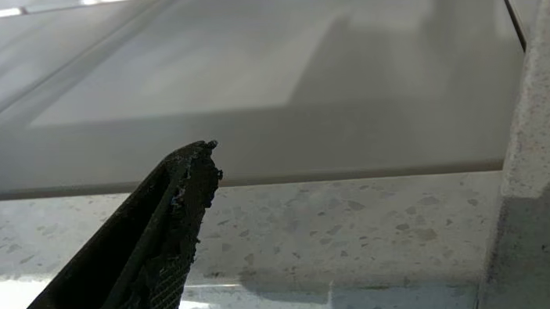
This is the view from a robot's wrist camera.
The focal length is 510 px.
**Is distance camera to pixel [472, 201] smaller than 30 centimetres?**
Yep

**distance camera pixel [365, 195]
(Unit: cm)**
13.1 centimetres.

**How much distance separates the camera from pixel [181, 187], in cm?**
Pixel [181, 187] sits about 10.6 centimetres away.

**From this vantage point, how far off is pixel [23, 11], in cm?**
Looks like 61.3 centimetres.

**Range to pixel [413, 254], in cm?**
Depth: 11.0 centimetres.

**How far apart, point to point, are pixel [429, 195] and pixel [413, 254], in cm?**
~2.1 centimetres

